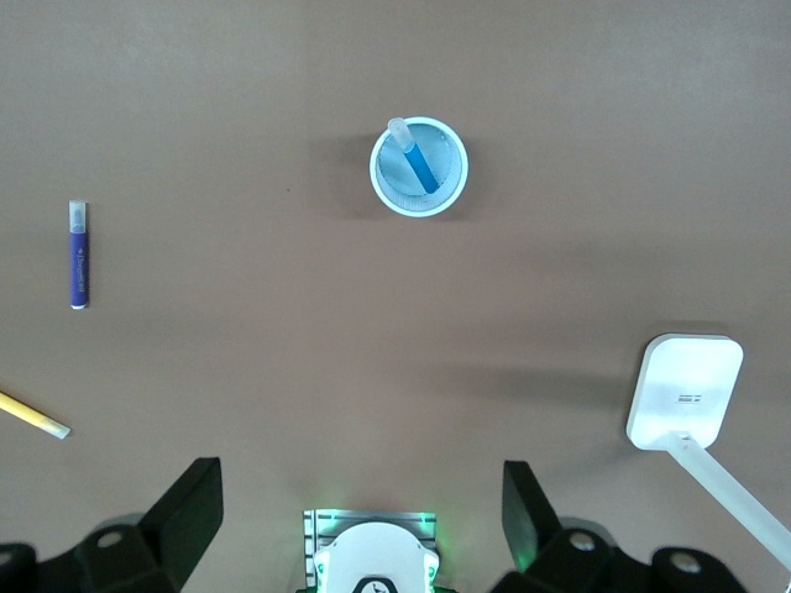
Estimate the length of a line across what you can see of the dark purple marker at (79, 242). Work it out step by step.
Actual size: about 13.0 cm
Endpoints: (79, 201), (79, 309)
Apparent size = 309 - 201 = 108 px
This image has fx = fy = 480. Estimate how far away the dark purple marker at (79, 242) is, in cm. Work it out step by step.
Depth = focal length * actual size / apparent size = 480 * 13.0 / 108 = 57.8 cm
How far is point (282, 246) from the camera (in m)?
0.561
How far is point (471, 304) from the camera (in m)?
0.587
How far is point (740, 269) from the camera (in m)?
0.573
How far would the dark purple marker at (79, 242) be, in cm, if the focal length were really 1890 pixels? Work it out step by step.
Depth = focal length * actual size / apparent size = 1890 * 13.0 / 108 = 227.5 cm
